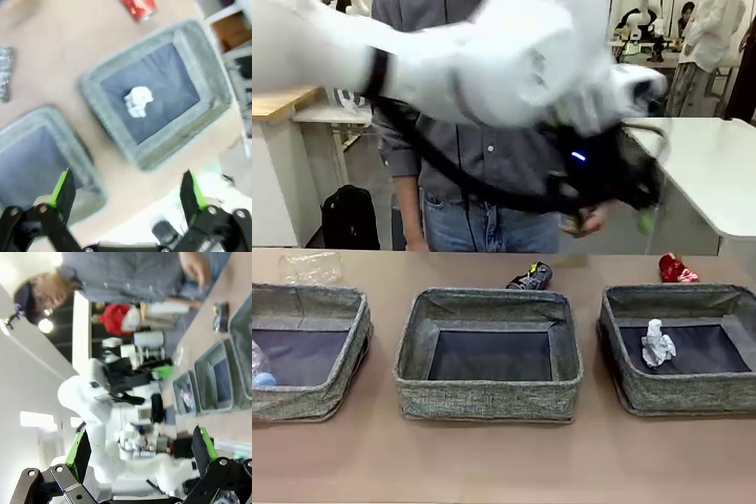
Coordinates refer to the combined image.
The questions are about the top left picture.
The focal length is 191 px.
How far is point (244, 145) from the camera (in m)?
1.700
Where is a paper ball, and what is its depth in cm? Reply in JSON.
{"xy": [138, 101], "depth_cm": 35.3}
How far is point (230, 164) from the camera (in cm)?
168.4
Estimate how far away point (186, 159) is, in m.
0.472
